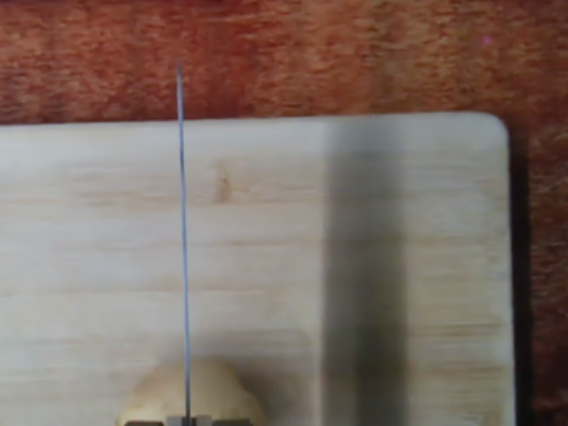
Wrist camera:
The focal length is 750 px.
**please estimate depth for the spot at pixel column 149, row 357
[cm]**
33.7 centimeters

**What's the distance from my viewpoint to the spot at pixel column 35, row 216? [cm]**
33.2 centimeters

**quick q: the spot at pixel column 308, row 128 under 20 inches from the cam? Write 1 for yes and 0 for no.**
1

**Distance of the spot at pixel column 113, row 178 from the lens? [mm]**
335 millimeters

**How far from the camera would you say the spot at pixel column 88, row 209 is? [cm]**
33.4 centimeters

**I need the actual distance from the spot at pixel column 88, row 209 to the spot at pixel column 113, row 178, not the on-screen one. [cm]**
1.8 centimeters

